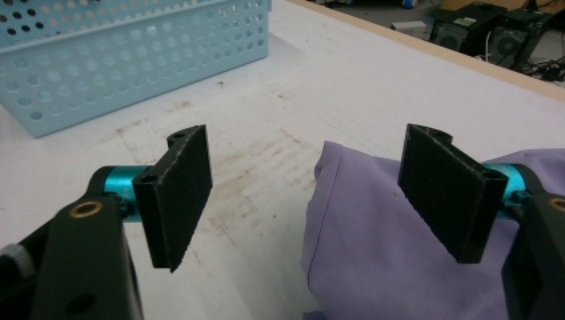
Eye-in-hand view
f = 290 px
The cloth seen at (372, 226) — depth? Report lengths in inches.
5.3 in.
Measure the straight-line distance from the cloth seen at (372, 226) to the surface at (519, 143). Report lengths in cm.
20.4 cm.
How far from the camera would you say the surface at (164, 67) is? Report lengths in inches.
12.0 in.
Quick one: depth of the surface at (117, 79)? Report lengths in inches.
11.2 in.
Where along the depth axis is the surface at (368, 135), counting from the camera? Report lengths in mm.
261 mm.
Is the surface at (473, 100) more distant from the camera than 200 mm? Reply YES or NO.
YES.
